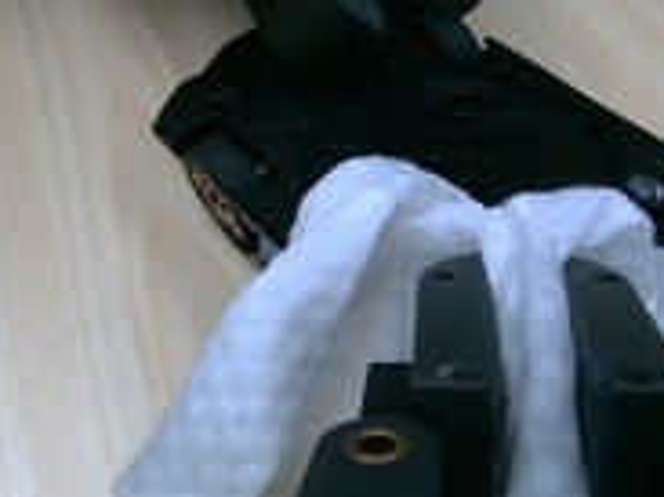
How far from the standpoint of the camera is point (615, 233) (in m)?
0.10

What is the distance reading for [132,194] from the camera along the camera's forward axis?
7.16 inches

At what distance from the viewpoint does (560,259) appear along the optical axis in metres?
0.09

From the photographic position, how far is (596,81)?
20.9cm

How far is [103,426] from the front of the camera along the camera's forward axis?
5.80 inches

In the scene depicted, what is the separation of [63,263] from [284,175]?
4.9 centimetres

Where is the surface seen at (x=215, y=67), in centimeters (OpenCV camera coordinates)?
(-2.5, -4.0, 18.2)

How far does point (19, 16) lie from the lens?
220 mm

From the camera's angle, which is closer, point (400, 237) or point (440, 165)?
point (400, 237)

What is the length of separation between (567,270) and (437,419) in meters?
0.03

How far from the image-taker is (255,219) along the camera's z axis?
15.9cm

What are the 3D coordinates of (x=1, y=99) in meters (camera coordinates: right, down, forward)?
(-0.077, -0.035, 0.200)

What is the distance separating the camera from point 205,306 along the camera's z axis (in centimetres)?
16.3

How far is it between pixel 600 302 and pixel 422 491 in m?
0.03

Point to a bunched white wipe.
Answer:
(397, 244)

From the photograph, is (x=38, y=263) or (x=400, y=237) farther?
(x=38, y=263)

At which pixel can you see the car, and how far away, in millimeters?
(488,114), 158 millimeters

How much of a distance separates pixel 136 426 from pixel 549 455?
0.09 metres

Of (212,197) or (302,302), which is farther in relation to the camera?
(212,197)
